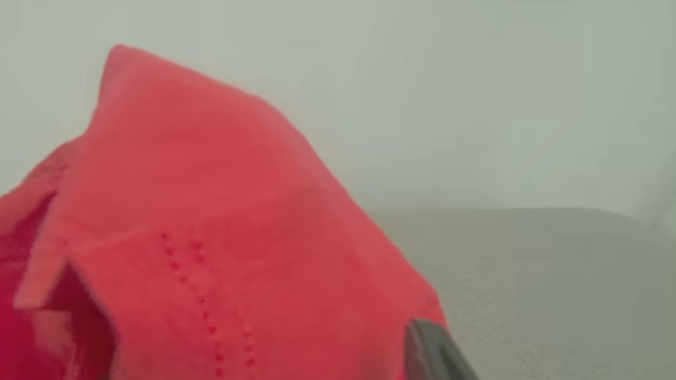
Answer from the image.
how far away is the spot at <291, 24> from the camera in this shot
Estimated at 0.56 metres.
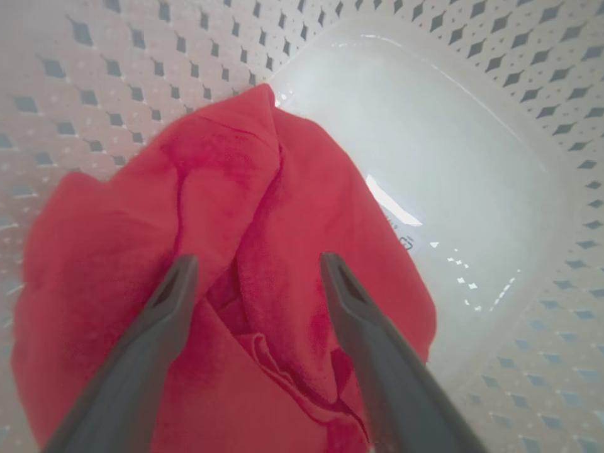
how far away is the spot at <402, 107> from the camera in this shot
Estimated at 0.20 metres.
